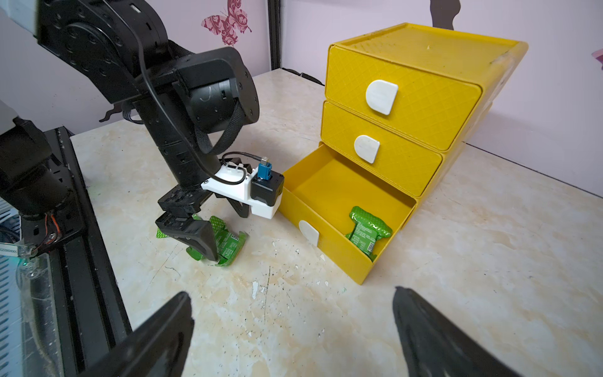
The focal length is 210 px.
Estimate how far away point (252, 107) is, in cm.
23.2
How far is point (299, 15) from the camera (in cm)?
77.3
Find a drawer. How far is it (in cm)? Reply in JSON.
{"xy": [405, 164], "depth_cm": 28.5}
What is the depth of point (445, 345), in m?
0.067
